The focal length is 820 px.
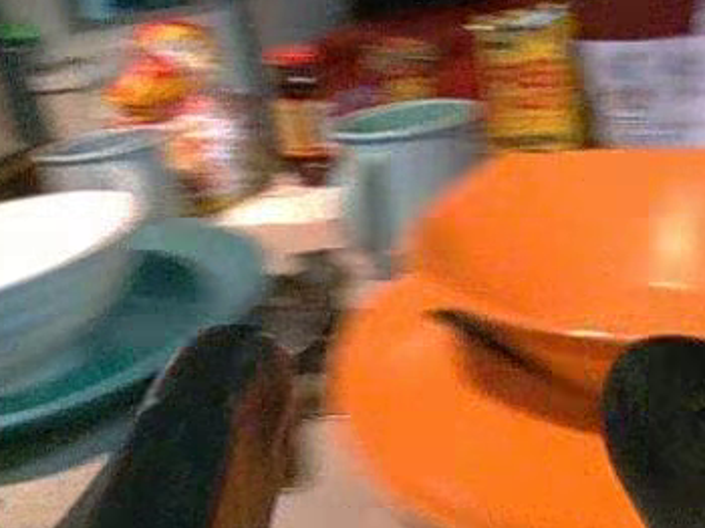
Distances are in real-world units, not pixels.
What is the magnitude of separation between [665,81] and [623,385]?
406 mm

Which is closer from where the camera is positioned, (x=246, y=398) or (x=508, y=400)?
(x=246, y=398)

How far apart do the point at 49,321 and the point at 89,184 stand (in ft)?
0.67

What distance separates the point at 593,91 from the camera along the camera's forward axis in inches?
19.21

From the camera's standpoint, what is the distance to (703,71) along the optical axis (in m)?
0.45

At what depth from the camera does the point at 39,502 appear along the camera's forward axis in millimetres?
291

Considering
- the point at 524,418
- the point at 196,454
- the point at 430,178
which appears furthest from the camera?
the point at 430,178

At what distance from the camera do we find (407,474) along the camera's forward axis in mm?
255

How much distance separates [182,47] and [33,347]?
347 mm

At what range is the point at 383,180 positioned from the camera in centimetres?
42.8

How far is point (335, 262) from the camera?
1.476ft

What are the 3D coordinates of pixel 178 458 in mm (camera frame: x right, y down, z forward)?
(-14, 16, 68)

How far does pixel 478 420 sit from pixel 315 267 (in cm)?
18.4

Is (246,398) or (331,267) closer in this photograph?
(246,398)

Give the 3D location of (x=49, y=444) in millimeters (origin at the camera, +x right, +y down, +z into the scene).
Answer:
(-119, 71, 324)

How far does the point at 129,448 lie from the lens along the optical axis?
0.07 meters

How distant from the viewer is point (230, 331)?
0.310 ft

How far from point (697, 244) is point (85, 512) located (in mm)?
318

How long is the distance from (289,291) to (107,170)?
0.18m

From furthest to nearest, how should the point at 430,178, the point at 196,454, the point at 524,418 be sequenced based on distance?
the point at 430,178
the point at 524,418
the point at 196,454

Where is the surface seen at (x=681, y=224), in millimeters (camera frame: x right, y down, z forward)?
(141, -17, 343)

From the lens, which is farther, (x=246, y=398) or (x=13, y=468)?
(x=13, y=468)

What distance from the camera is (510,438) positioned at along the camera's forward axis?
269mm
